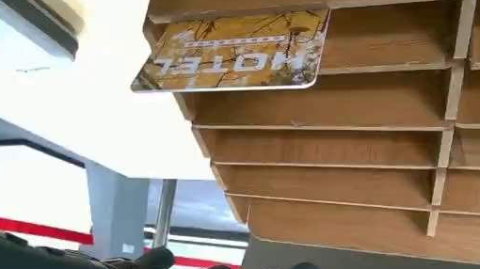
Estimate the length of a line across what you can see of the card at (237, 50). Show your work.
Actual size ≈ 5.3 cm
Endpoints: (151, 54), (322, 48)
Size in the image = √((322 - 151)² + (54 - 48)²) = 171 px
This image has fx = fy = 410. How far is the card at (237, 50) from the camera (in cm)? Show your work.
Distance from the camera = focal length · actual size / size in the image = 410 · 5.3 / 171 = 12.7 cm
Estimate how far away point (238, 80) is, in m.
0.109
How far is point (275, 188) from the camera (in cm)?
20.7
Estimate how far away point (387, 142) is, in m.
0.172
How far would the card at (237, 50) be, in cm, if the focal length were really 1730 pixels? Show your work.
Distance from the camera = focal length · actual size / size in the image = 1730 · 5.3 / 171 = 53.6 cm
